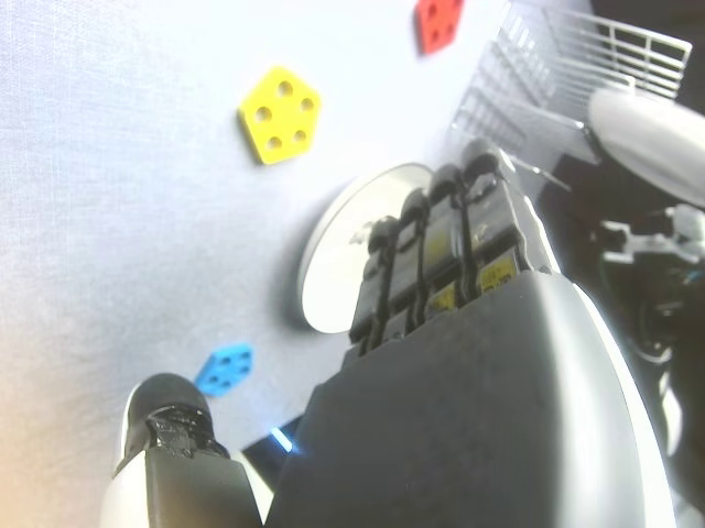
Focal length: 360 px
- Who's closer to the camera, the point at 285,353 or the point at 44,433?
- Of the point at 285,353 and the point at 44,433, the camera is closer to the point at 44,433.
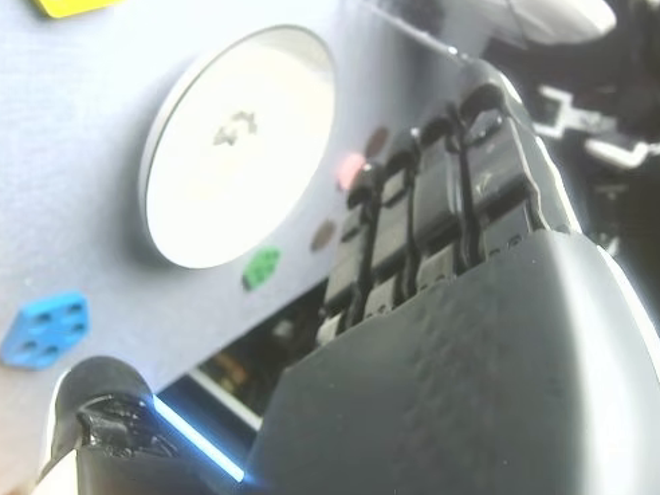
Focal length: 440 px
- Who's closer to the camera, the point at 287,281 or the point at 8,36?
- Of the point at 287,281 and the point at 8,36, the camera is closer to the point at 8,36.
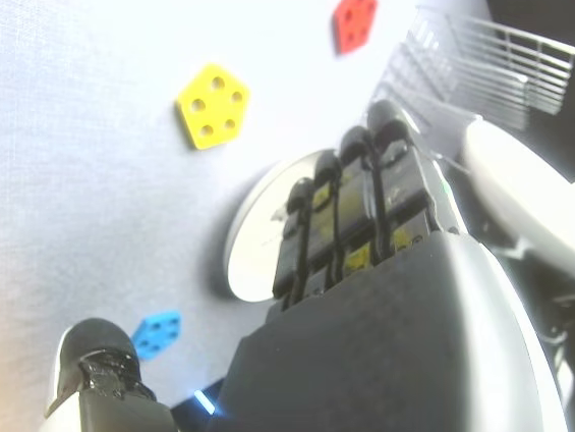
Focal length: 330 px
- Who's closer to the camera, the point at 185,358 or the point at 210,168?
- Of the point at 185,358 and the point at 210,168, the camera is closer to the point at 210,168.
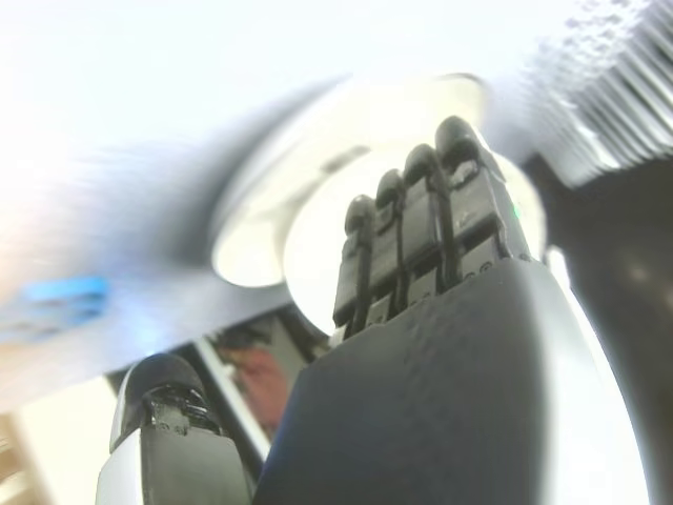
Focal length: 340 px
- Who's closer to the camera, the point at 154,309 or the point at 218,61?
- Of the point at 154,309 and the point at 218,61, the camera is closer to the point at 218,61.
